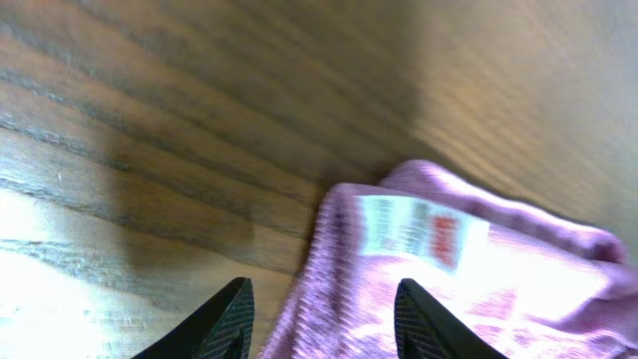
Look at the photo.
Prompt: If the purple cloth located at (581,320) gets towed away from the middle of the image, which side goes first, left or right?
Response: Right

Prompt: From which side should air be blown at the purple cloth located at (581,320) to move it away from the photo's middle, right or left?
Response: Left

